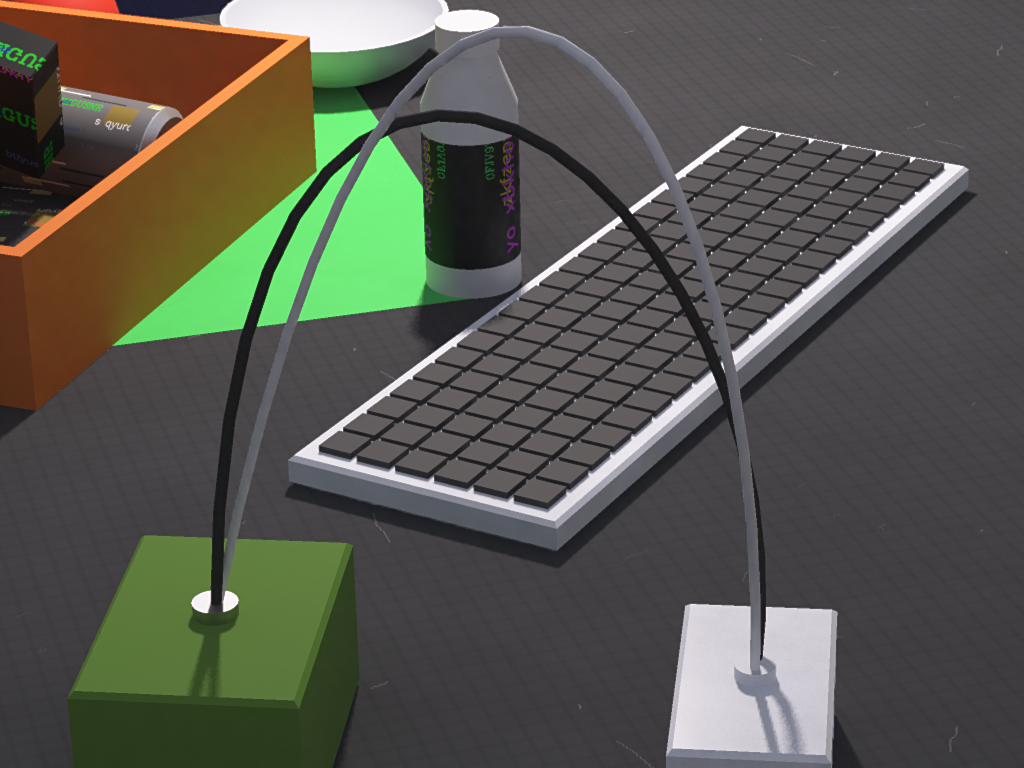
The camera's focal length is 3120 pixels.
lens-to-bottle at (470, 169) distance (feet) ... 4.8
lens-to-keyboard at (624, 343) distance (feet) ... 4.6
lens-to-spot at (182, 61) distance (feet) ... 5.4
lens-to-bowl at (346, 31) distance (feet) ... 6.0
